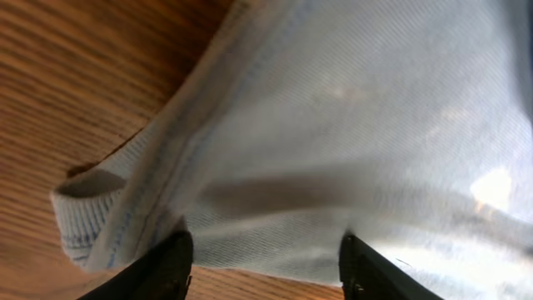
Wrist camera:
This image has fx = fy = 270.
Distance from the end of the fingers to the fabric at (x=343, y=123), please. (Unit: mm) No need to be exact. -> 50 mm
